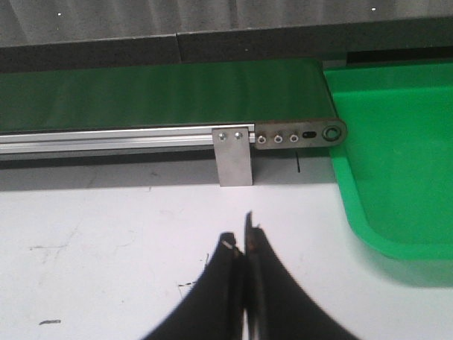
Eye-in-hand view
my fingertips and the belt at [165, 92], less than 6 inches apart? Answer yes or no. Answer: no
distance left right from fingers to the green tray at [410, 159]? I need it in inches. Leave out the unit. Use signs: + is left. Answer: -6.8
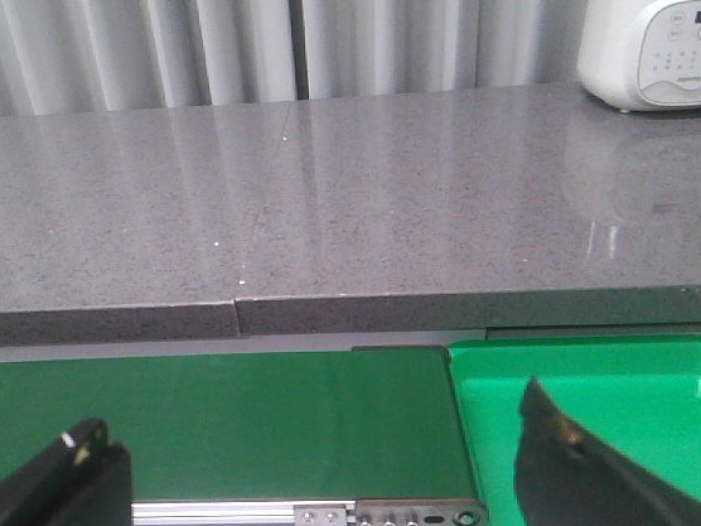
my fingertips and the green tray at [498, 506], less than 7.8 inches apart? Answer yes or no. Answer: no
